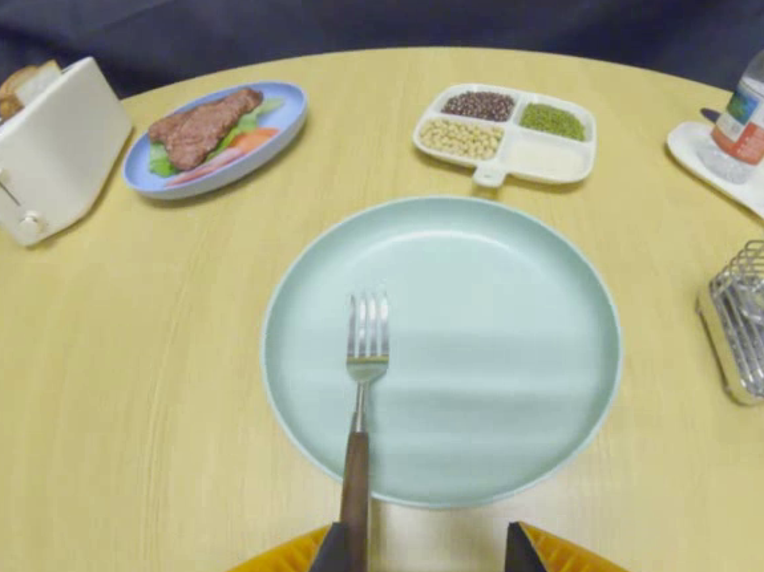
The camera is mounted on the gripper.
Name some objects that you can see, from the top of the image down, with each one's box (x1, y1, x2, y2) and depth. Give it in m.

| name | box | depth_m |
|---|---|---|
| blue oval plate | [122, 81, 307, 199] | 0.362 |
| white divided tray | [413, 84, 597, 187] | 0.331 |
| cooked steak | [147, 88, 262, 171] | 0.319 |
| light green plate | [262, 196, 622, 508] | 0.254 |

